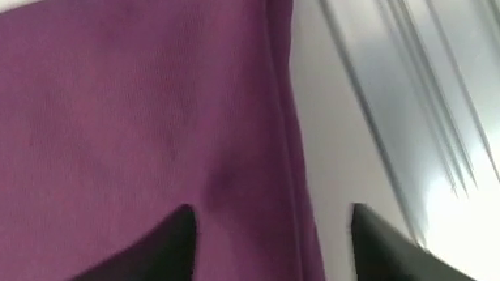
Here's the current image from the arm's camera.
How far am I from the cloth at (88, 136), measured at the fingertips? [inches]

About 3.3in straight-line.

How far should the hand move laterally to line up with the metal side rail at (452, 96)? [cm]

7.1cm to the right or so.

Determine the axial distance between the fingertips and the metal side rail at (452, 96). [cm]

Something like 6.5cm.

